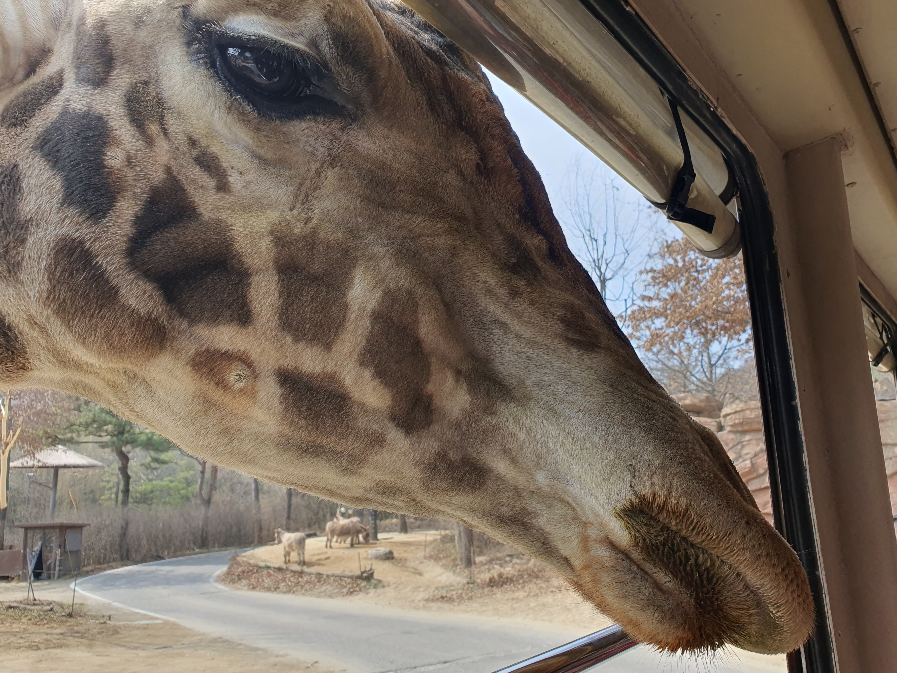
depth of the black cable clip located at (685, 187) - 592 millimetres
the surface at (333, 445) depth value - 398 millimetres
the surface at (140, 169) or the surface at (857, 400) nearer camera - the surface at (140, 169)
camera-to-surface at (215, 1) distance - 396 millimetres
distance between the surface at (215, 1) and the black cable clip located at (685, 187) - 395 millimetres
